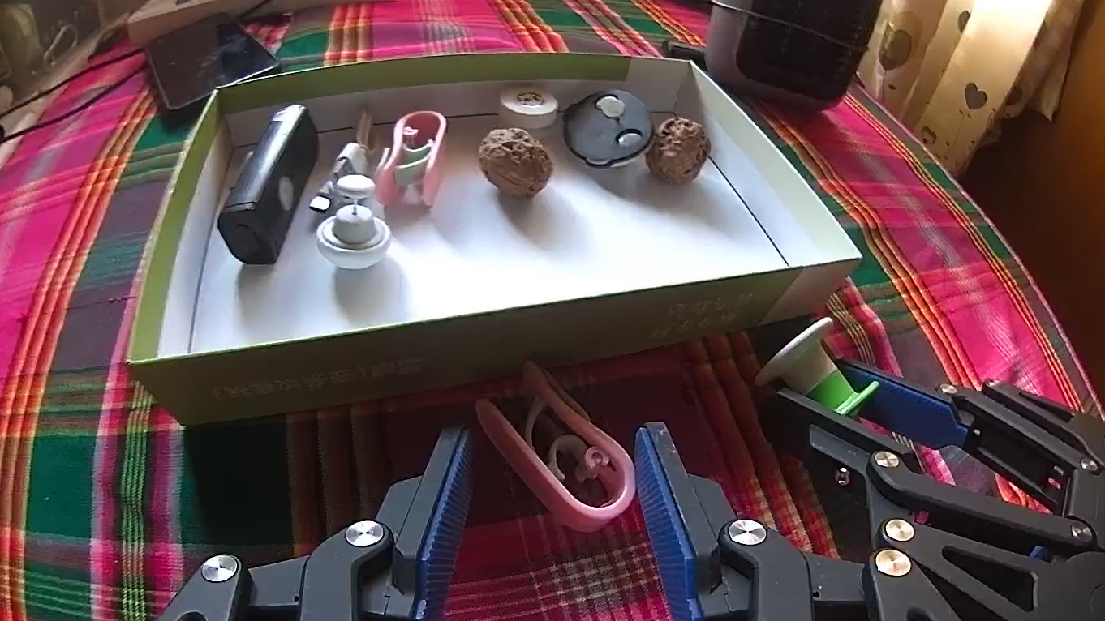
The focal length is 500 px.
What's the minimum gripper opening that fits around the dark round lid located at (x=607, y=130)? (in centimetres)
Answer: 4.0
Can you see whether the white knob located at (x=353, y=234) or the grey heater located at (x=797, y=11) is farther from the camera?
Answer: grey heater
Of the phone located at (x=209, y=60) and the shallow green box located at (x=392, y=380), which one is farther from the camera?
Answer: phone
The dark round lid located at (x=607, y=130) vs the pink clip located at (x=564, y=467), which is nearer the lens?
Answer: pink clip
